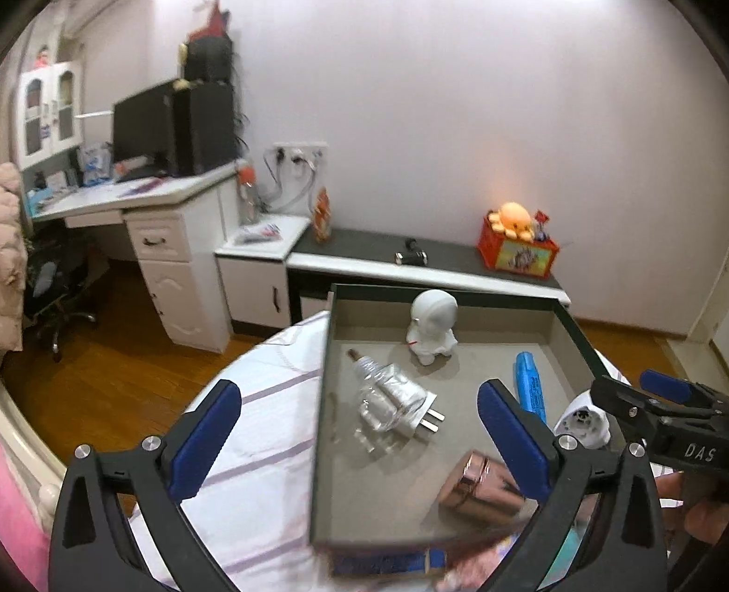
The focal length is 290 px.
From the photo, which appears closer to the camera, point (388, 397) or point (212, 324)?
point (388, 397)

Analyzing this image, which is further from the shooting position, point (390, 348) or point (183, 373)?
point (183, 373)

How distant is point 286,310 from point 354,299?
907 millimetres

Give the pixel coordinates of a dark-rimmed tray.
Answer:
(323, 411)

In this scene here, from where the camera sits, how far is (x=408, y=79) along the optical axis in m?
0.908

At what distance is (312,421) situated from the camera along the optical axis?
22.3 centimetres

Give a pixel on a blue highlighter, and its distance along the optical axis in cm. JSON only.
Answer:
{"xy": [529, 388], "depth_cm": 24.1}

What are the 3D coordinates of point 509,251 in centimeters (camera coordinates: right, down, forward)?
(60.2, -18.4, 107.0)

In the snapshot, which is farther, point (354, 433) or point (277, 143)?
point (277, 143)

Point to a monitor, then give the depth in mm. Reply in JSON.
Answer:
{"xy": [145, 131], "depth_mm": 889}

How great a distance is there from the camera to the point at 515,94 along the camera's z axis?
0.868 metres

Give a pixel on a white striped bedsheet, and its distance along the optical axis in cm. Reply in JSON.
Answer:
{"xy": [261, 434], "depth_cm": 20.5}

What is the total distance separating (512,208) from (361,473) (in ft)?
3.711

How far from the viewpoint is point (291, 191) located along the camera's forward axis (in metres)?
1.225

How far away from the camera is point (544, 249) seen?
3.406 ft

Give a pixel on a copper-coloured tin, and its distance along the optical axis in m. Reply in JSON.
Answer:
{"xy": [478, 486], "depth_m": 0.142}

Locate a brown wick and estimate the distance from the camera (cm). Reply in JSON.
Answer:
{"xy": [385, 392], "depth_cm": 21.5}

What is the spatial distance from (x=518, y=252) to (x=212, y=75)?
1.421 meters

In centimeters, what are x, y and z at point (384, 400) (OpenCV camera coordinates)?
(1.6, 8.2, 21.4)

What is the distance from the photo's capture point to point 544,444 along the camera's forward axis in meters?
0.063

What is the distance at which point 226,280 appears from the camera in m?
1.082

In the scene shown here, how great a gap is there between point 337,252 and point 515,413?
41.90 inches

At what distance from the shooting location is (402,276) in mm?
1008
